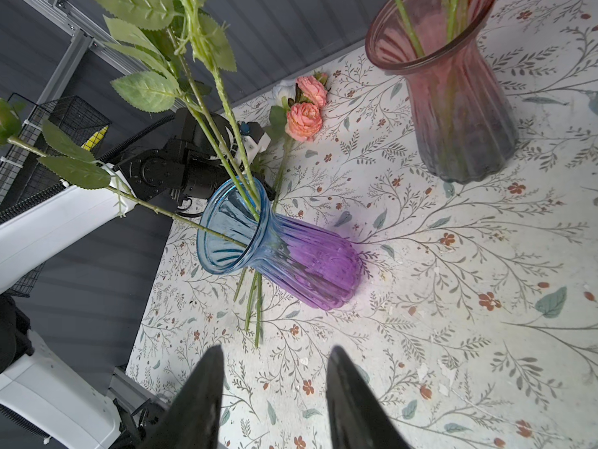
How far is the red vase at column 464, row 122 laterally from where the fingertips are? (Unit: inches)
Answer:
right 7.5
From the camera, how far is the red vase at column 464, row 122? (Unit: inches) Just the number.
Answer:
11.0
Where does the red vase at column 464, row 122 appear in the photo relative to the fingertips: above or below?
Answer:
above
